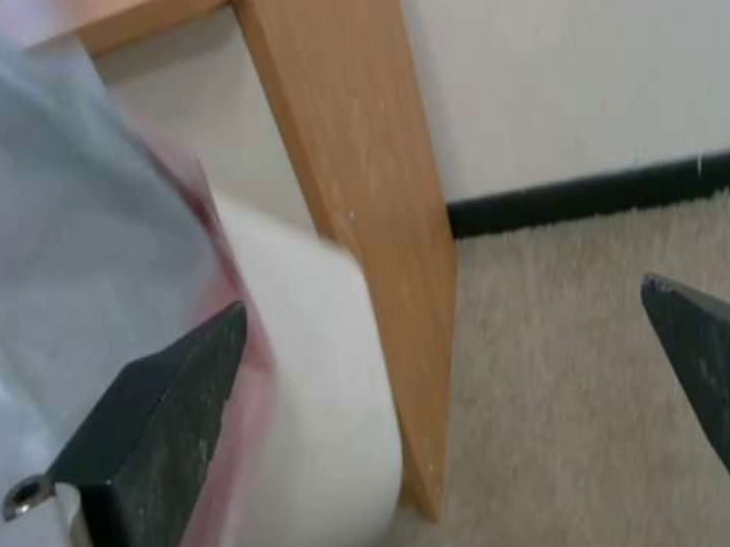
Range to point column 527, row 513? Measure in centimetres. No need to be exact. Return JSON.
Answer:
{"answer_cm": 52}
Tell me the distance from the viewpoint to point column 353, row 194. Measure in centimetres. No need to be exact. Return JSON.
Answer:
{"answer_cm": 38}
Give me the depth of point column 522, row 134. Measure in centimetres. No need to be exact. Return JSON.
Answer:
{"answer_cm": 69}
